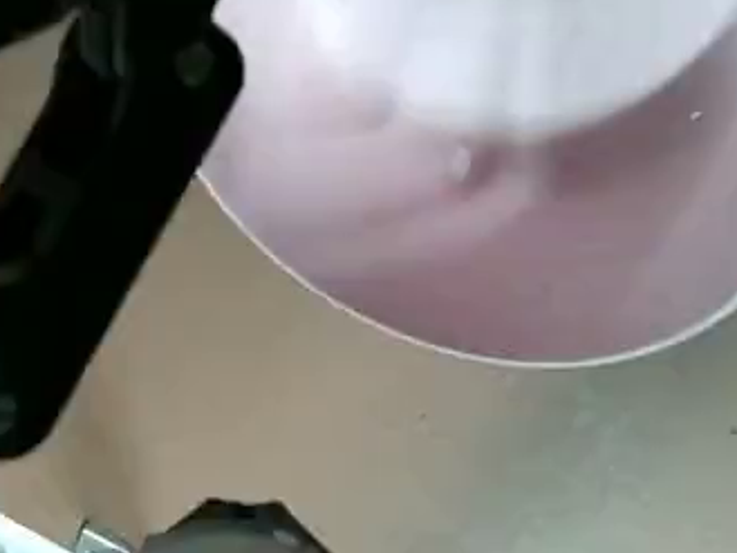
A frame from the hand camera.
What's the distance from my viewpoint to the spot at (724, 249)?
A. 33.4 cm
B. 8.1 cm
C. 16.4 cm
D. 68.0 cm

C.

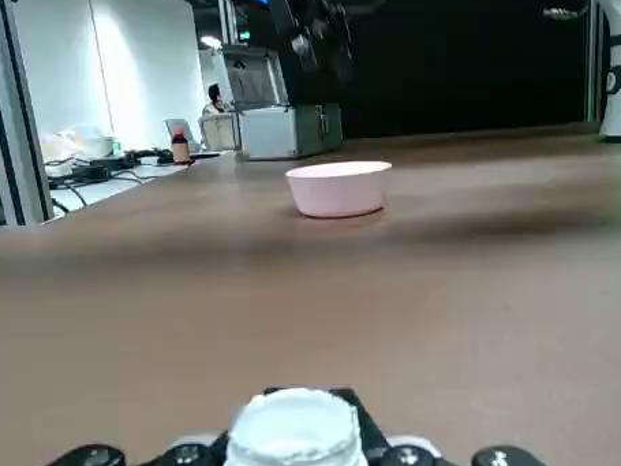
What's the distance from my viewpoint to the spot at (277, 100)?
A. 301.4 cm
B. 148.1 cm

B.

